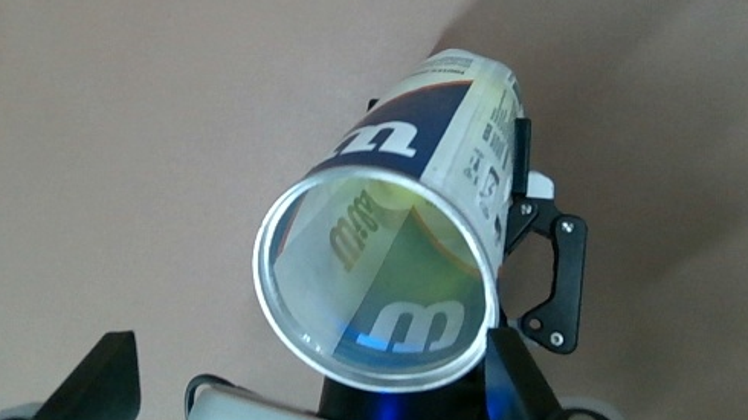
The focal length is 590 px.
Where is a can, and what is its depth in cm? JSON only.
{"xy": [380, 251], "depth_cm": 21.6}
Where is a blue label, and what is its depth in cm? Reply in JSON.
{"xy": [400, 133], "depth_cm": 18.9}
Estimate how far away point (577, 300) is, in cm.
24.7
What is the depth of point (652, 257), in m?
0.353
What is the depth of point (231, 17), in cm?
39.1
